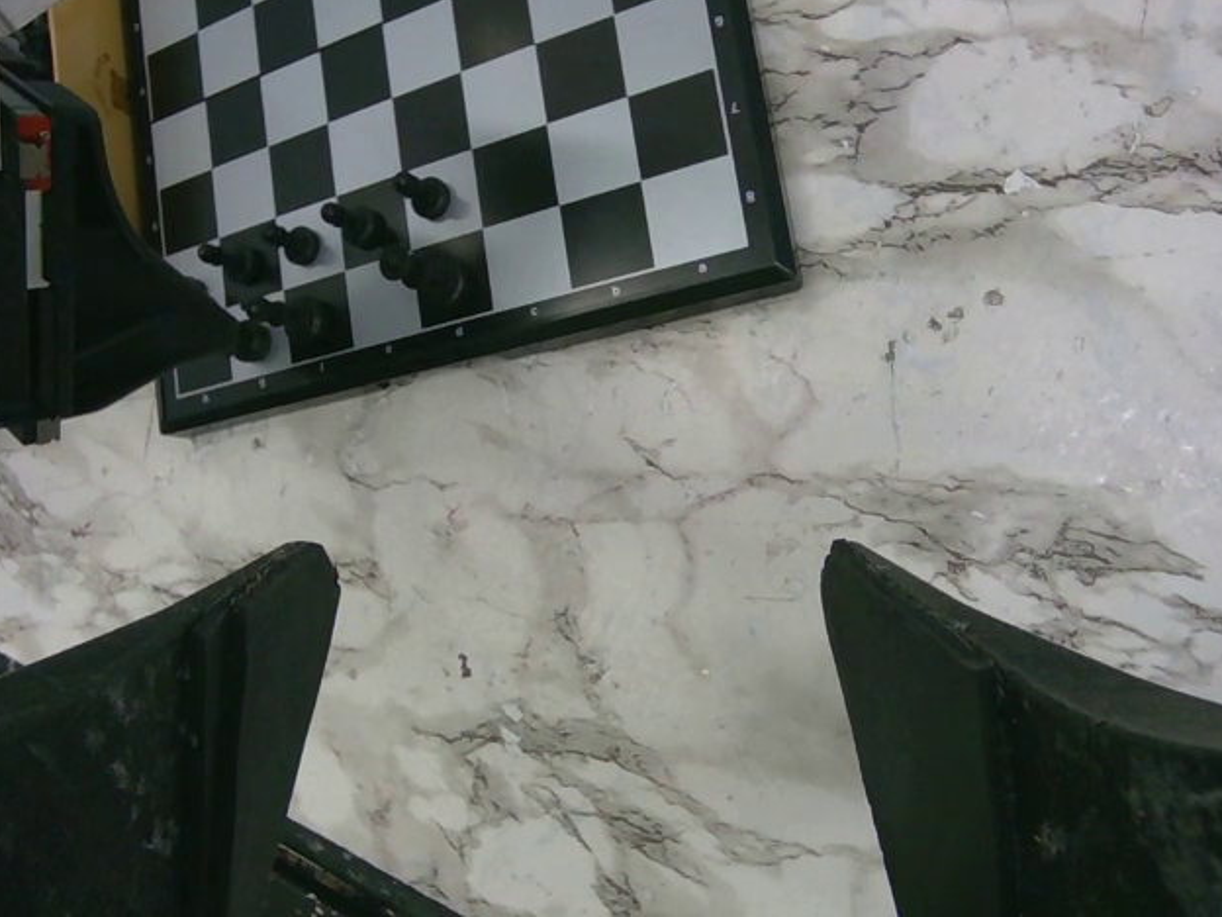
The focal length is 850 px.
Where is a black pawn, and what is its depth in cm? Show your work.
Location: (359, 222)
Endpoints: (327, 223), (391, 233)
Span in pixels = sqrt((391 - 327)^2 + (233 - 223)^2) = 65 px
Physical span ≈ 2.6 cm
Depth = focal length * physical span / span in pixels = 850 * 2.6 / 65 = 34.0 cm
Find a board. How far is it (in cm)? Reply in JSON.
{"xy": [555, 93], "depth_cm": 31.0}
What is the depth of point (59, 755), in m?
0.07
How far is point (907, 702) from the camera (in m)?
0.11
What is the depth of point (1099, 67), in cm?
26.1
